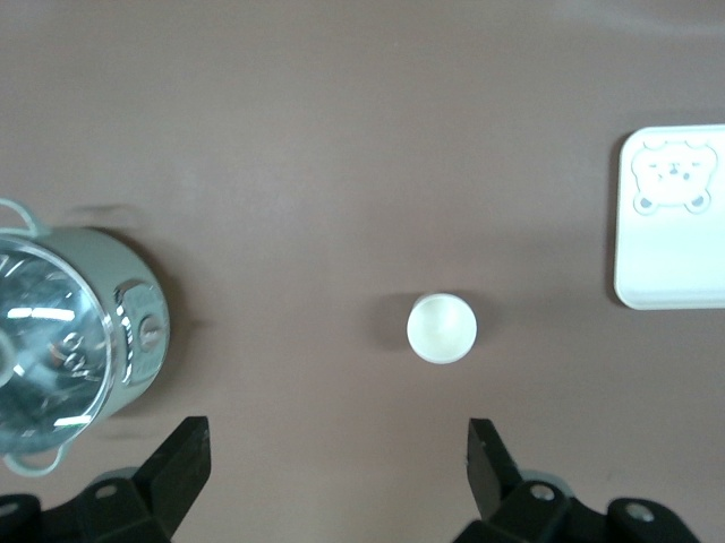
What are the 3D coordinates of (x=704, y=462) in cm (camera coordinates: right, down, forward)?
(45.2, 24.9, 58.3)

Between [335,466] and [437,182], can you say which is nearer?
[437,182]

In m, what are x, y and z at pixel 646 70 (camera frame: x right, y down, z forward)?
(0.337, -0.248, 0.523)

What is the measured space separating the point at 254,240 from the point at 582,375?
0.47 m

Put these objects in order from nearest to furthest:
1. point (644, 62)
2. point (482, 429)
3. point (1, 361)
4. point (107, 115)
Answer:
point (482, 429) < point (1, 361) < point (644, 62) < point (107, 115)

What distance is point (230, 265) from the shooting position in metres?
0.58

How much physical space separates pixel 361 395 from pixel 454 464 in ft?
0.53

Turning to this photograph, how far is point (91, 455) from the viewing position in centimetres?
62.3

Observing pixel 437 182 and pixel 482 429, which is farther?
pixel 437 182

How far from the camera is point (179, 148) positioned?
1.835ft

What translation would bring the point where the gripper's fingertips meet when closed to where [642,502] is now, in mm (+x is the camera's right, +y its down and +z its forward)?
(73, -11, -66)

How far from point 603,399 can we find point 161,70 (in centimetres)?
71.2

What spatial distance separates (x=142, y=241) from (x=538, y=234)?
0.52m

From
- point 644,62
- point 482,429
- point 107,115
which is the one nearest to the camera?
point 482,429

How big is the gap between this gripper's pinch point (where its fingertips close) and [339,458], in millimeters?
481

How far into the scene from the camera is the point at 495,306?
1.865ft

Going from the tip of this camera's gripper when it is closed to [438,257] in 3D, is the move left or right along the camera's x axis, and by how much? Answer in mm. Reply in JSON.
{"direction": "right", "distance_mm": 104}

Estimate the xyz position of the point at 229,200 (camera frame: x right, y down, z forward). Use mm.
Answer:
(-176, -98, 566)

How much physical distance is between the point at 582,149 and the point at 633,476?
442mm

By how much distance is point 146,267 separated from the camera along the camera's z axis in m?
0.55

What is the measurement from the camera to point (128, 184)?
568 millimetres

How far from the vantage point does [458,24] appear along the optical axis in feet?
1.73

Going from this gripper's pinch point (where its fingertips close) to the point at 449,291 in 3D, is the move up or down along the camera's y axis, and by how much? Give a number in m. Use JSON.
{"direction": "up", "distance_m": 0.043}

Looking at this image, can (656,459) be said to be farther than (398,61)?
Yes

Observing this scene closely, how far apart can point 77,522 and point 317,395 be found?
510mm

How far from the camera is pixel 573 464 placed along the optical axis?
0.59m

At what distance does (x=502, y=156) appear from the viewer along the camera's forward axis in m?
0.54
